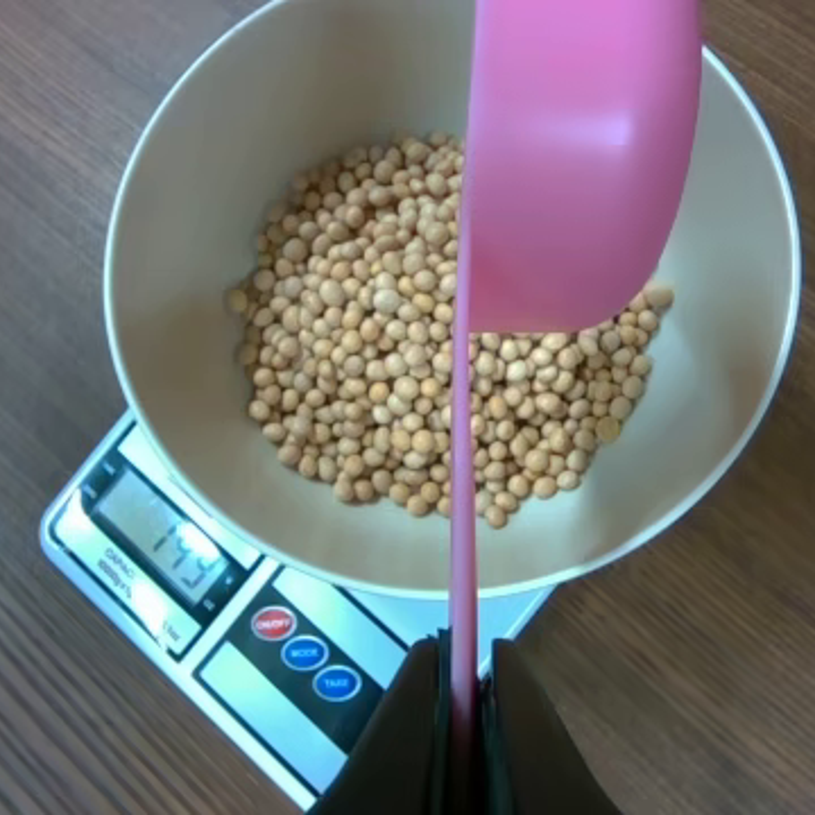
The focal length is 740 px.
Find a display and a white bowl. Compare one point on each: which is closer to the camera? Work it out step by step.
Display: at (175, 546), depth ≈ 24.8 cm
White bowl: at (331, 71), depth ≈ 21.3 cm
Depths: 21.3 < 24.8
Answer: white bowl
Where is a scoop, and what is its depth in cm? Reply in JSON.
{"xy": [582, 64], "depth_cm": 9.6}
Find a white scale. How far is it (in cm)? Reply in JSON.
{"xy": [277, 646], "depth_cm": 23.9}
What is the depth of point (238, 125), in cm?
20.8
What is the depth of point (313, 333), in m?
0.220
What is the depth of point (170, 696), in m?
0.254
